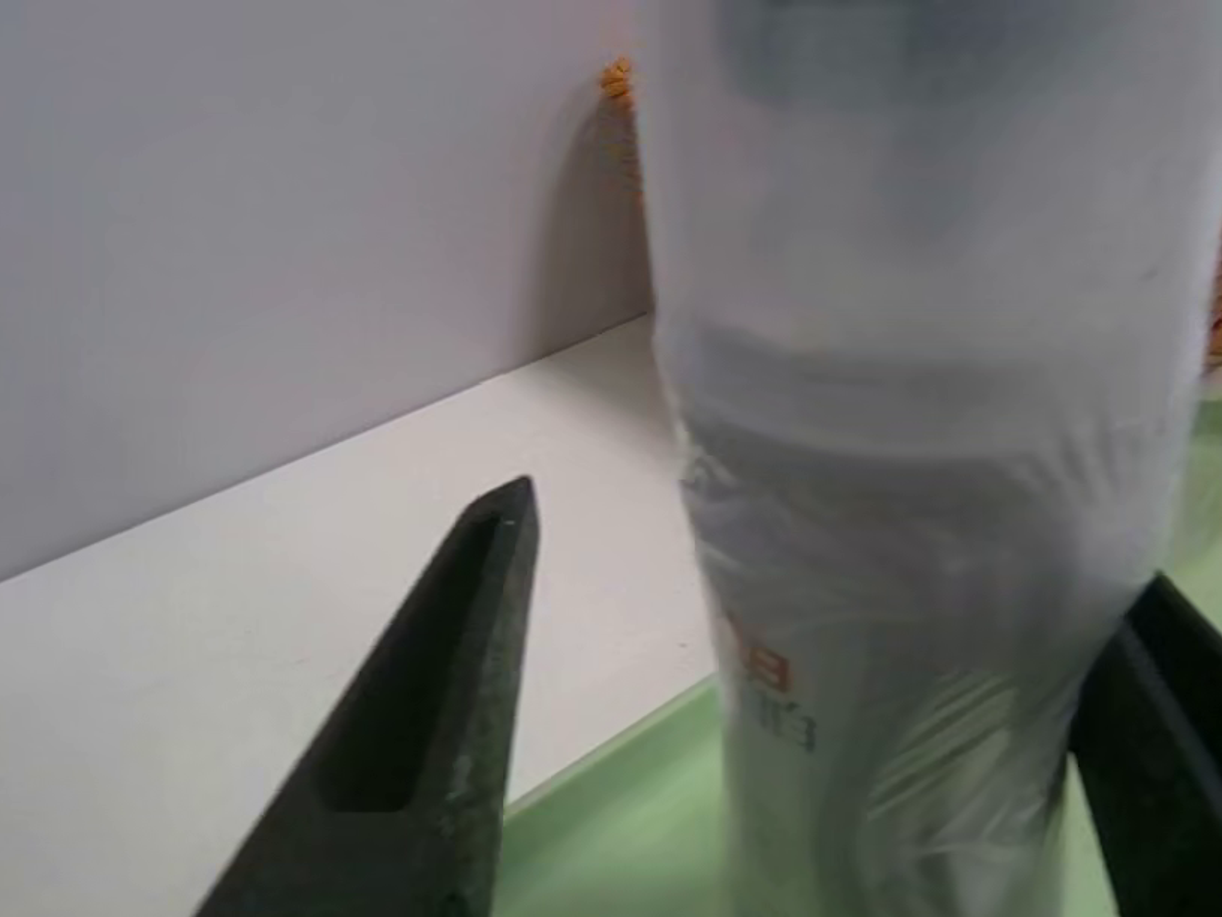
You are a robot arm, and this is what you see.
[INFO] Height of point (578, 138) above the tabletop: 6.5 centimetres
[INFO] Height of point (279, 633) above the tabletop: 0.0 centimetres
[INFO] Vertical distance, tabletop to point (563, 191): 5.1 centimetres
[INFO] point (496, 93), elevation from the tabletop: 8.4 centimetres
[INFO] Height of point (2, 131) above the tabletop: 10.3 centimetres
